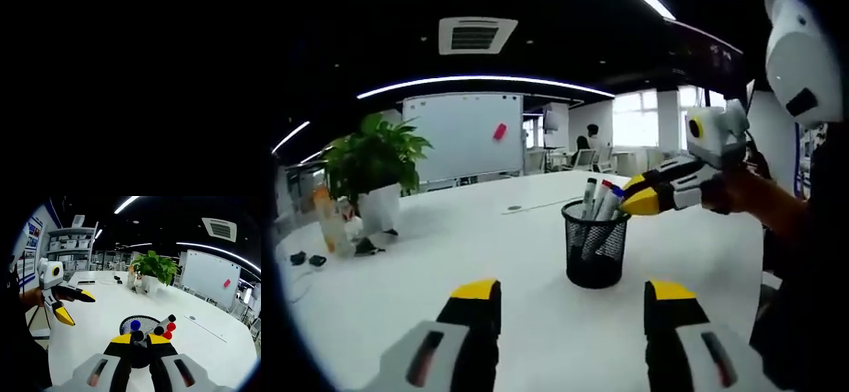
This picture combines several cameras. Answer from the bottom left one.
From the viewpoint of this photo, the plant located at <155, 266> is 575 millimetres away.
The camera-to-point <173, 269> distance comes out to 610 millimetres.
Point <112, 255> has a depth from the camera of 4910 millimetres.
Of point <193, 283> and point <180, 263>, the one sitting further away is point <180, 263>.
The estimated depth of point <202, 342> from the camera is 226 millimetres.
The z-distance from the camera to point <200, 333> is 278 millimetres.
